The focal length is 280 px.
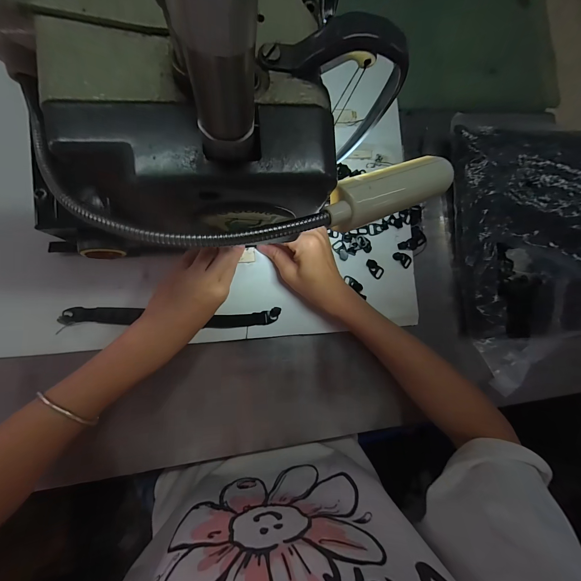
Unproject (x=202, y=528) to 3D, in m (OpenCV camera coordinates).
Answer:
(-0.081, 0.219, 0.256)

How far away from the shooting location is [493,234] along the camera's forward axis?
1.144 feet

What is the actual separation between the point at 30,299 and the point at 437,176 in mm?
387

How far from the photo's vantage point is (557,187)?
1.156 feet

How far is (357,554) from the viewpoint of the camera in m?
0.214

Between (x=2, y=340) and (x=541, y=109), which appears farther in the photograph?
(x=541, y=109)

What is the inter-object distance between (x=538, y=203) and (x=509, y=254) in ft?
0.230

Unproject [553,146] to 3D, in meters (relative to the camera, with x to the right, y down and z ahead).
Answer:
(0.327, -0.179, 0.346)

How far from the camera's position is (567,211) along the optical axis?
354 millimetres

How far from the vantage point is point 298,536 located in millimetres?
229

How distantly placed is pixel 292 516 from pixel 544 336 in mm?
354

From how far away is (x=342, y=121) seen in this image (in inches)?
14.03

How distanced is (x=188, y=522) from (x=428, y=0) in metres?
0.707

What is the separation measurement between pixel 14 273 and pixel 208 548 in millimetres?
327

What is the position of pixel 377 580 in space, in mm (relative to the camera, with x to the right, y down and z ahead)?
(61, 203, 196)

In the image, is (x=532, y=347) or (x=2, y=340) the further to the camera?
(x=532, y=347)

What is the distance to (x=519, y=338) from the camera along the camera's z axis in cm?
36.0

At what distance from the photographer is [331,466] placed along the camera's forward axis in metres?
0.338

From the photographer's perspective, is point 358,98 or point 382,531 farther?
point 358,98

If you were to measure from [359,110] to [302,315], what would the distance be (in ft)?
0.905

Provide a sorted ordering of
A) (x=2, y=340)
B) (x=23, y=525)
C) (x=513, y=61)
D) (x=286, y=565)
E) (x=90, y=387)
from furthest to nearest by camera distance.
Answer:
(x=23, y=525) → (x=513, y=61) → (x=2, y=340) → (x=90, y=387) → (x=286, y=565)

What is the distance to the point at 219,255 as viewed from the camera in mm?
285

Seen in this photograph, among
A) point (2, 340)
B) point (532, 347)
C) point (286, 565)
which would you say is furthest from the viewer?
point (532, 347)
